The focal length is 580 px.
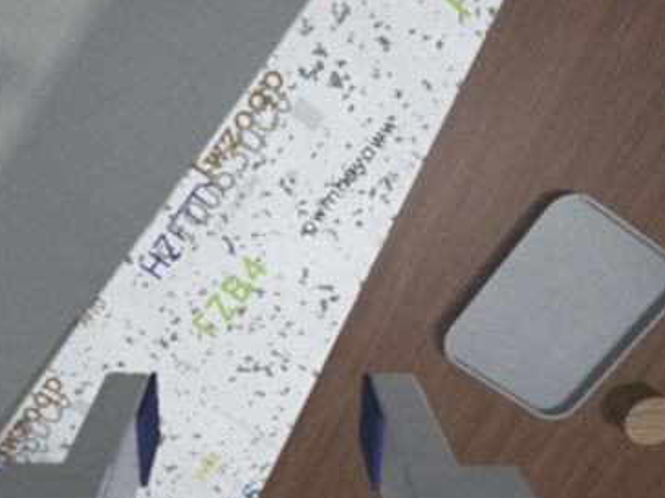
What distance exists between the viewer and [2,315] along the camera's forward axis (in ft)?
3.809

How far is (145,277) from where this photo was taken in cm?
41.9

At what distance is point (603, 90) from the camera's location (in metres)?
0.428

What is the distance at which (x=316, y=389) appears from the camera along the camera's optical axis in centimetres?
46.5

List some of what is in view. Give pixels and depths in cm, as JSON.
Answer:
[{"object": "tray", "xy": [561, 304], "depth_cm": 46.9}, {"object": "cylinder", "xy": [643, 412], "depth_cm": 48.1}]

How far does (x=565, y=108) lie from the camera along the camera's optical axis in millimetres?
428

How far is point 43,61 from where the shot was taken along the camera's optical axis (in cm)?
103.4

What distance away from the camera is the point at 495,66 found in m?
0.413

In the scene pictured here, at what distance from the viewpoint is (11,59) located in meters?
1.025

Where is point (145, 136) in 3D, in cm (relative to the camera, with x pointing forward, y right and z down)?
(110.2, -37.4, -22.2)

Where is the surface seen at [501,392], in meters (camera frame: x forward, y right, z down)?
(0.471, 0.126, 0.111)
